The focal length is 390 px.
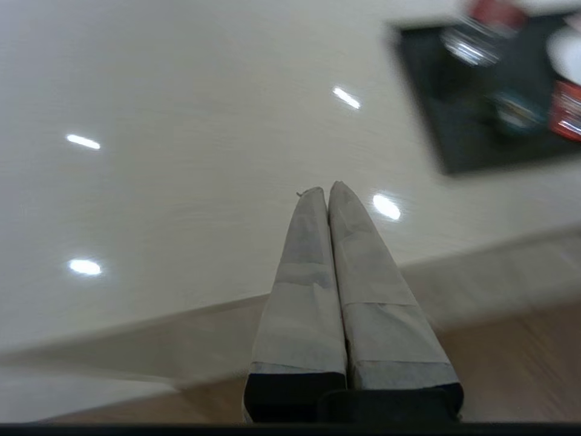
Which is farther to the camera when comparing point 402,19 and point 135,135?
point 402,19

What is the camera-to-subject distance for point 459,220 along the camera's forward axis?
450 millimetres

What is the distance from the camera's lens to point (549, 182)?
47.2cm

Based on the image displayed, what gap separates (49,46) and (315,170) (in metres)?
0.43

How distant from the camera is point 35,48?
0.56m

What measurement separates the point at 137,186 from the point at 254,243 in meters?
0.16

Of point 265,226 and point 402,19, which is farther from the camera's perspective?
point 402,19

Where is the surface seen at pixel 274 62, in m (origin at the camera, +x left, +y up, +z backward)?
(0.023, 0.220, -0.557)

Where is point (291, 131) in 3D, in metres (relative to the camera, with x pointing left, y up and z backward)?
(-0.001, 0.110, -0.503)

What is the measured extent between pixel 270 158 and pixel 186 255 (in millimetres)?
155

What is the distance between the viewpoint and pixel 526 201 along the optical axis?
461 millimetres

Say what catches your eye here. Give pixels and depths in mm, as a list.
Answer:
- tray (447, 122): 508 mm

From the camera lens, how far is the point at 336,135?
501 mm

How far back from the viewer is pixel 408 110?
20.49 inches

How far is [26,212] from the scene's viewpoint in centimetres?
44.4

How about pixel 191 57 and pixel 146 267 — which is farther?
pixel 191 57

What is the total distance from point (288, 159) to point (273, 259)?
0.13m

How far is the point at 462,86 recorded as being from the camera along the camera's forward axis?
53.3 centimetres
